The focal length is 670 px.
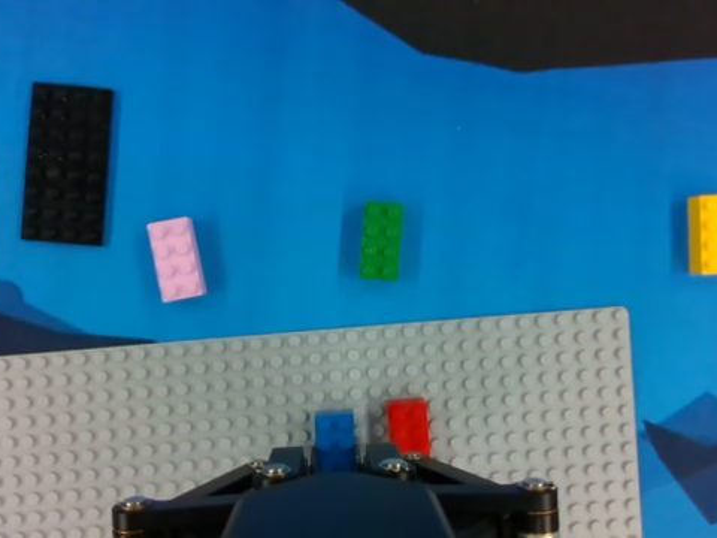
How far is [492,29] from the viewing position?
281 mm

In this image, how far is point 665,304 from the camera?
0.939 ft

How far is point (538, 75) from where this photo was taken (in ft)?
0.927

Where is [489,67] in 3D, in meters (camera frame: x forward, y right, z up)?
(0.281, 0.054, 0.083)

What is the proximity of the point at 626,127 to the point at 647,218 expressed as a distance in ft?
0.127

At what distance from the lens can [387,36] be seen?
279 millimetres

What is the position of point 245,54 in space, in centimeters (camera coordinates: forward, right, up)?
(27.7, -4.6, 8.8)

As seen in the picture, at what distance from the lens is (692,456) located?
0.945 feet

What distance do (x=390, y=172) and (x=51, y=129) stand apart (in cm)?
13.8

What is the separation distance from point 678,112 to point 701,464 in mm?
147

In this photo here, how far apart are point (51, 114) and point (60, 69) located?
0.062 feet

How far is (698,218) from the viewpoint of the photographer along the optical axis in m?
0.280

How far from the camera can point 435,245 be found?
281 millimetres

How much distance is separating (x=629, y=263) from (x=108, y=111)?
22.3 centimetres

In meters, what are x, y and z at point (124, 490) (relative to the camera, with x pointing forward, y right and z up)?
(0.274, -0.096, -0.091)

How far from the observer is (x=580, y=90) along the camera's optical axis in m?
0.283

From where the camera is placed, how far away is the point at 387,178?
28.0cm

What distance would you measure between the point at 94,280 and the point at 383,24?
0.518ft
